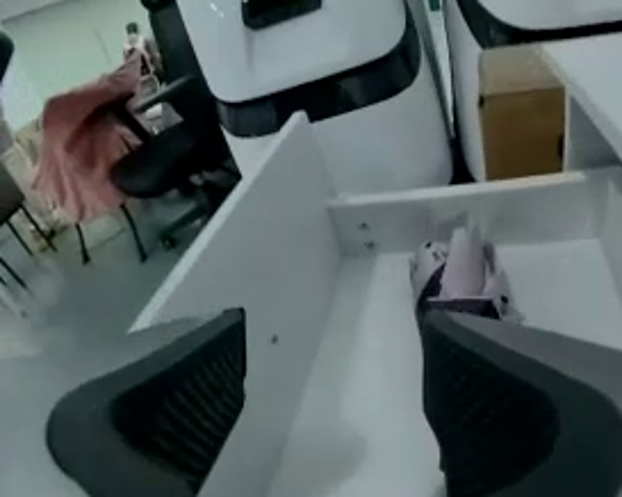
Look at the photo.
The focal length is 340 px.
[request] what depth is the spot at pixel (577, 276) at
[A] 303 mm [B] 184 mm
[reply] A
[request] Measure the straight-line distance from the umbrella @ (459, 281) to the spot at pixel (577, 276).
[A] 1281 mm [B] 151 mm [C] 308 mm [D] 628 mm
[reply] B
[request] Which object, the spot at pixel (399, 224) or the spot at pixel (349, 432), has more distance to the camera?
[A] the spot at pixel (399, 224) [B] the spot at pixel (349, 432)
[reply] A
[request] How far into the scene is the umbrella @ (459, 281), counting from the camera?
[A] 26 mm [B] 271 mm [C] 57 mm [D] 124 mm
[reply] B
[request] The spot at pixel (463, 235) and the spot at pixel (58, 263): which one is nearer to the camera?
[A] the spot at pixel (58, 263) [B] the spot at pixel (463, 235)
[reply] B
